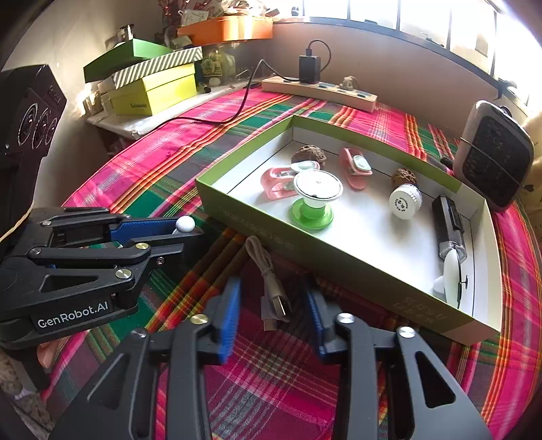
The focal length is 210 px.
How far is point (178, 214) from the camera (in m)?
0.168
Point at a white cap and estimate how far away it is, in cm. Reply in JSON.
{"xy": [405, 200], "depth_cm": 14.2}
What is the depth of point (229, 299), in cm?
9.1
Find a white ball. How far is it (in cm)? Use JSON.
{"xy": [185, 223], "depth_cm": 12.0}
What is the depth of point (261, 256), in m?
0.132
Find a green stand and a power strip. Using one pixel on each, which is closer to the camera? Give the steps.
Green stand: pixel (317, 219), depth ≈ 15.0 cm
Power strip: pixel (358, 100), depth ≈ 32.1 cm
Compare the depths: 15.0 < 32.1
Answer: green stand
